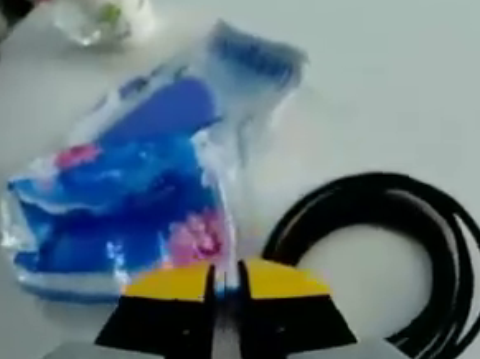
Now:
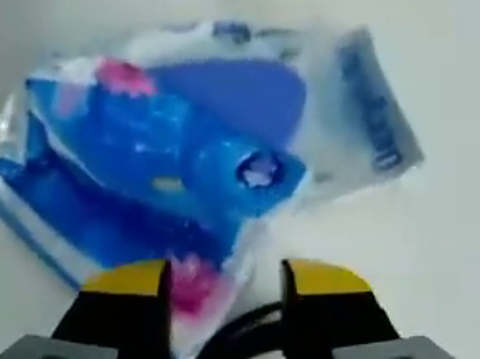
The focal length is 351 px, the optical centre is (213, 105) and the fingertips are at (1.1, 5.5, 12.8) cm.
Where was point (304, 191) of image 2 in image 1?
[239, 139]
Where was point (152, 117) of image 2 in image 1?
[112, 164]
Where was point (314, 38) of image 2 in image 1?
[190, 52]
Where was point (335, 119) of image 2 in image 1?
[233, 83]
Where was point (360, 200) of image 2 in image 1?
[282, 115]
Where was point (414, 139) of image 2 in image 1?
[291, 47]
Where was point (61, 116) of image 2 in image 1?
[46, 193]
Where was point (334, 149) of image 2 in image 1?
[244, 100]
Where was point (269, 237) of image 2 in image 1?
[241, 183]
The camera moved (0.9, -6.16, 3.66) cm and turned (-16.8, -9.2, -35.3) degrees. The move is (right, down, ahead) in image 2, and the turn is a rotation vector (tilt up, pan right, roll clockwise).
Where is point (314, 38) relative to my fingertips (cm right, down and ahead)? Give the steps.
Same point in image 1: (190, 52)
Lens distortion: small
Corrected for the turn = (190, 52) rotated by (16.8, 9.2, 35.3) degrees = (316, -42)
Parallax in y = -42 - 38 = -80 px
Pixels from centre = -42 - 105 = -147 px
Depth = (focal length * move down - pixels from centre * move ahead) / parallax = (351 * (-6.16) - (-147) * 3.66) / (-80) = (-2162.16 - (-538.02)) / (-80) = -1624.14 / (-80) = 20.3 cm
Right of the camera: about 6.0 cm
Down from the camera: about -4.0 cm
From the fingertips = (right, down, depth) - fingertips = (6.0, -4.0, 20.3) - (1.1, 5.5, 12.8) = (4.9, -9.5, 7.5) cm
If I closed now, would that point be between the fingertips? no
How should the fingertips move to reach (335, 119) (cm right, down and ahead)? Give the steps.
Same point in image 1: (233, 83)
Lens distortion: small
Corrected for the turn = (233, 83) rotated by (16.8, 9.2, 35.3) degrees = (333, 15)
Parallax in y = 15 - 119 = -104 px
Pixels from centre = 15 - 105 = -90 px
Depth = (focal length * move down - pixels from centre * move ahead) / parallax = (351 * (-6.16) - (-90) * 3.66) / (-104) = (-2162.16 - (-329.4)) / (-104) = -1832.76 / (-104) = 17.6 cm
Right of the camera: about 6.4 cm
Down from the camera: about 0.8 cm
From the fingertips = (right, down, depth) - fingertips = (6.4, 0.8, 17.6) - (1.1, 5.5, 12.8) = (5.3, -4.7, 4.8) cm
If I closed now, would that point be between the fingertips? no
